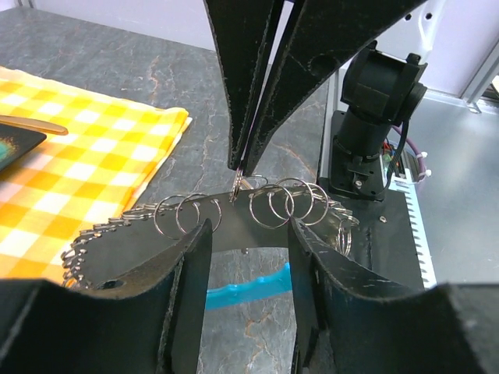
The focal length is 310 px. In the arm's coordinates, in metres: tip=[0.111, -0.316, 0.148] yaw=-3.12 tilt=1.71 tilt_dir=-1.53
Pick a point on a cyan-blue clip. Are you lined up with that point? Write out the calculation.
Cyan-blue clip: pixel (267, 286)
Going straight down, the gripper lands at: (250, 225)
Error right in the picture ≈ 0.021 m
Error up in the picture ≈ 0.017 m, ignoring height (the point only appears below the landing spot because of the viewpoint)
Picture right, in the arm's axes = (cos(yaw), sin(yaw)) = (cos(-3.12), sin(-3.12)) = (-1.000, -0.022)
Picture up, in the arm's axes = (-sin(yaw), cos(yaw)) = (0.022, -1.000)
Move = error right × picture right + error up × picture up = 0.021 × (-1.000, -0.022) + 0.017 × (0.022, -1.000) = (-0.021, -0.017) m
New position = tip + move = (0.111, -0.316) + (-0.021, -0.017) = (0.090, -0.333) m
Length of the move = √((-0.021)² + (-0.017)²) = 0.027 m
Lined up (within 0.02 m)? 0.027 ≥ 0.02, so no
